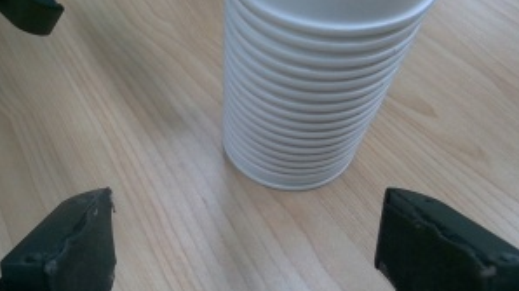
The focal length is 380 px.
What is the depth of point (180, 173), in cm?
19.9
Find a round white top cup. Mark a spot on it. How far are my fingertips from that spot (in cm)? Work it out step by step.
Where the fingertips would meet: pixel (245, 213), depth ≈ 11.2 cm
Round white top cup: pixel (361, 9), depth ≈ 10.9 cm
Ahead = object depth - fingertip depth = 10.9 - 11.2 = -0.3 cm
Right of the fingertips ≈ 3.4 cm
Down from the fingertips ≈ -5.9 cm
Straight-line distance = √(ahead² + right² + down²) = √((-0.3)² + 3.4² + (-5.9)²) = 6.8 cm
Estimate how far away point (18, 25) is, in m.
0.14
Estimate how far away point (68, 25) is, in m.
0.26
